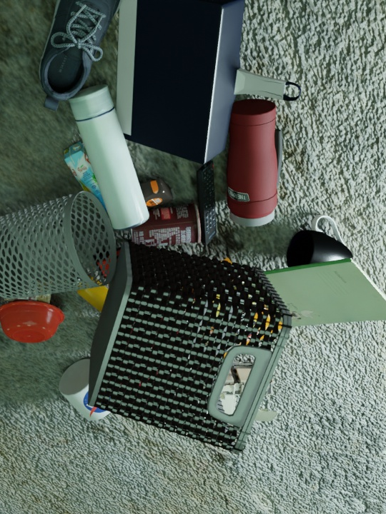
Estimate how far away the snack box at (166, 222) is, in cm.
115.3
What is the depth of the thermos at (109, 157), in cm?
105.3
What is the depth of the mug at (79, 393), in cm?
135.0
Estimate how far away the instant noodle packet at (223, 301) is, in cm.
129.6
